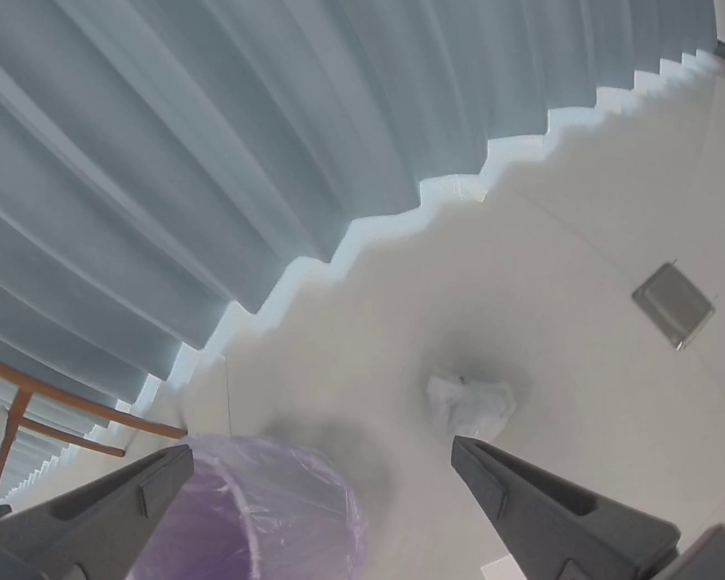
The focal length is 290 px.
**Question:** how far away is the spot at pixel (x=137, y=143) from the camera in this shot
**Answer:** That's 14.9 inches.

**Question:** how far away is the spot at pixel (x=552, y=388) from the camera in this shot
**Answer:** That's 14.1 inches.

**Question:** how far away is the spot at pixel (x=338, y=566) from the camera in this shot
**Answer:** That's 7.4 inches.

